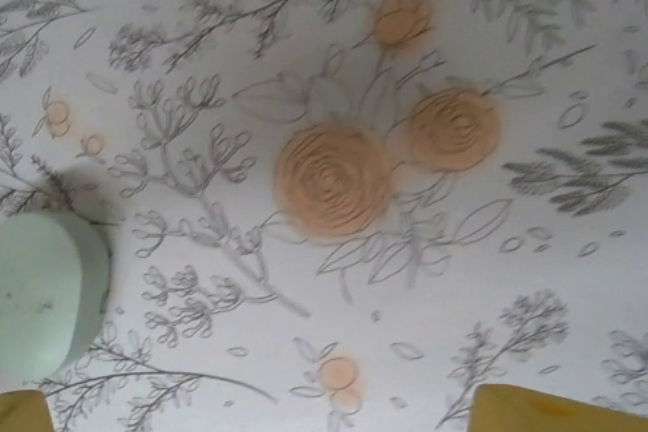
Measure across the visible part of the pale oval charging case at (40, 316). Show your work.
Actual size ≈ 5.8 cm
Endpoints: (33, 379), (52, 212)
Size in the image = √((52 - 33)² + (379 - 212)²) = 168 px
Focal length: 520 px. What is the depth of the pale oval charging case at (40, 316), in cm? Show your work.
Depth = focal length · actual size / size in the image = 520 · 5.8 / 168 = 18.0 cm
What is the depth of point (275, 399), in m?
0.18
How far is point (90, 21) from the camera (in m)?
0.19
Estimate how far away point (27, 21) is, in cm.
20.0
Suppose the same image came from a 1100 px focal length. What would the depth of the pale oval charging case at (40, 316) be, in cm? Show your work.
Depth = focal length · actual size / size in the image = 1100 · 5.8 / 168 = 38.0 cm
